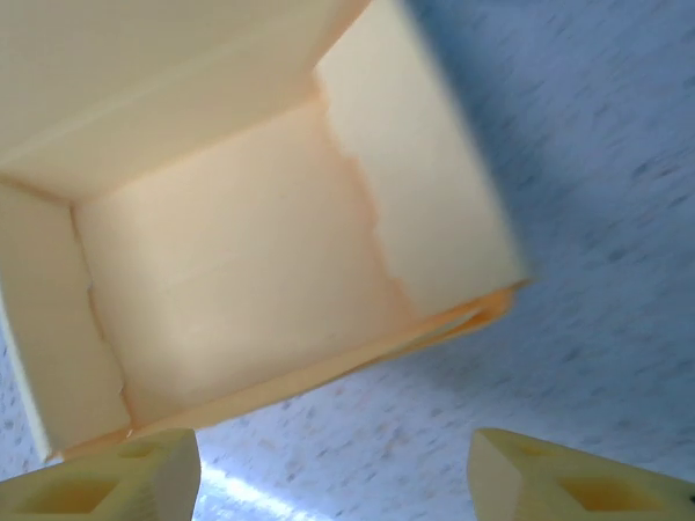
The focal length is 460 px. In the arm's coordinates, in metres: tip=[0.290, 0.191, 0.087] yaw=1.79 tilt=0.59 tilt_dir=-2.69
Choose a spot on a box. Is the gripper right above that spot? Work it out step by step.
Box: at (235, 203)
Spot straight below the gripper: (363, 399)
Gap right in the image ≈ -0.050 m
Gap up in the image ≈ 0.077 m
Image right, in the arm's axes = (cos(yaw), sin(yaw)) = (cos(1.79), sin(1.79)) = (-0.217, 0.976)
Image up, in the arm's axes = (-sin(yaw), cos(yaw)) = (-0.976, -0.217)
Move = gap right · image right + gap up · image up = -0.050 · (-0.217, 0.976) + 0.077 · (-0.976, -0.217) = (-0.064, -0.066) m
New position = tip + move = (0.290, 0.191) + (-0.064, -0.066) = (0.226, 0.125) m
Length of the move = √((-0.064)² + (-0.066)²) = 0.092 m
Lined up (within 0.02 m)? 0.092 ≥ 0.02, so no
